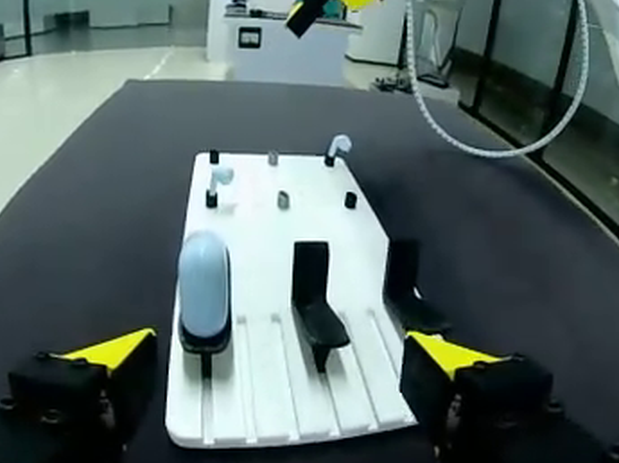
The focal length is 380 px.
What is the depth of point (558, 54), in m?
2.290
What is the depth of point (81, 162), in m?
0.375
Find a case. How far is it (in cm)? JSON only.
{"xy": [203, 284], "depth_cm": 16.4}
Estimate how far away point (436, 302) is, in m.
0.243
